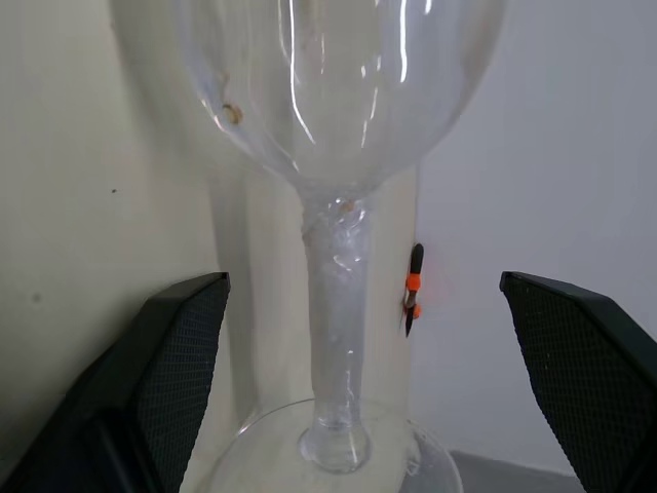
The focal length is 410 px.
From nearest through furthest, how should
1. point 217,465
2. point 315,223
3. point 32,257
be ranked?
point 32,257
point 315,223
point 217,465

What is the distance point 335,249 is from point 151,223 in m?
0.04

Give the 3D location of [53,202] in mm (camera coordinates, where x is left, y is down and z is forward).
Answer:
(47, -7, 69)

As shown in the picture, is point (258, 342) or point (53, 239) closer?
point (53, 239)

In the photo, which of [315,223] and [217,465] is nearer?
[315,223]

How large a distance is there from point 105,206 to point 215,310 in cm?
3.0

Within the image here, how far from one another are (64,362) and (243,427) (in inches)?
2.86

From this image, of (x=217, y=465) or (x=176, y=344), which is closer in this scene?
(x=176, y=344)

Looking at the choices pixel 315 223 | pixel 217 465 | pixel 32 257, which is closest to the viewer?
pixel 32 257

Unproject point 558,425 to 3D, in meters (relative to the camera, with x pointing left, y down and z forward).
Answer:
(-0.045, 0.035, 0.077)

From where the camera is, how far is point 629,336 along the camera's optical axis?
6.6 cm

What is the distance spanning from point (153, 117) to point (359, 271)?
0.06m

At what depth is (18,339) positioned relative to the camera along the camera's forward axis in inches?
2.60

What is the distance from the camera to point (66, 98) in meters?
0.07

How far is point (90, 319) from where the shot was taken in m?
0.08

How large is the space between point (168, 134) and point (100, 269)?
1.32 inches

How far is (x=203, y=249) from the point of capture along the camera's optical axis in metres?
0.11

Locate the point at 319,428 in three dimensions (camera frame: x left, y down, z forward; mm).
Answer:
(1, 52, 115)

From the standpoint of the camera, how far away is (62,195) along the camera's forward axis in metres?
0.07

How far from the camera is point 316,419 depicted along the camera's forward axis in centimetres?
11.3

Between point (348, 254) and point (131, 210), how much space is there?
48 millimetres

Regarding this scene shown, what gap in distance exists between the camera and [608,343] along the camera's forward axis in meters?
0.07

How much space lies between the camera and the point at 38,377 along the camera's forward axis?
0.228 ft
